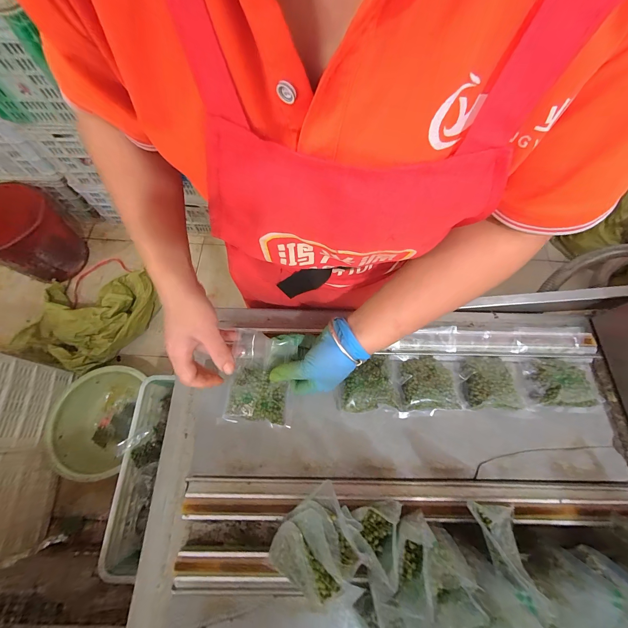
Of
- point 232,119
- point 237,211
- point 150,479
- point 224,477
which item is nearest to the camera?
point 232,119

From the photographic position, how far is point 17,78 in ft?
2.848

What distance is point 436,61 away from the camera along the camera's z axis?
0.465ft

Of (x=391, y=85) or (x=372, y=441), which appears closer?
(x=391, y=85)

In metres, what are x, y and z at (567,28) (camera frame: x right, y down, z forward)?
(0.112, -0.126, 0.124)

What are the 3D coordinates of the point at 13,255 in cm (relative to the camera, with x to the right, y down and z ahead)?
(-125.0, -24.4, 116.8)

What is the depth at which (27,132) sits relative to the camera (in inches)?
41.55

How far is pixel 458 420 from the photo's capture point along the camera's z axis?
0.411 m

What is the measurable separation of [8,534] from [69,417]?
1.178ft

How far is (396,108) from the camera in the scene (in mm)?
159

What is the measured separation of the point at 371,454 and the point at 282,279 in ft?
0.931

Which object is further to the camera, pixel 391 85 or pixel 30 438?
pixel 30 438

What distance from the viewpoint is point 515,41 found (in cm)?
13.2

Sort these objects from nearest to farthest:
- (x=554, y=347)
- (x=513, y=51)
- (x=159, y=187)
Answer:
1. (x=513, y=51)
2. (x=159, y=187)
3. (x=554, y=347)

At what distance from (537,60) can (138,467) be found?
1.137 metres

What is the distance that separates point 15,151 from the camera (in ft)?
3.819

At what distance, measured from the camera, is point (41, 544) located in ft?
3.374

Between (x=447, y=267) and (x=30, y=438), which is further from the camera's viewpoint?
(x=30, y=438)

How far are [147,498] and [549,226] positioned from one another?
1.179 metres

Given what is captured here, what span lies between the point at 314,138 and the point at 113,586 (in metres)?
1.204

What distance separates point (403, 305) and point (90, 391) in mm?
1333

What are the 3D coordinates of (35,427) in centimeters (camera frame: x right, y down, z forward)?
(-100.3, 40.8, 101.1)

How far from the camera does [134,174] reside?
0.309 metres
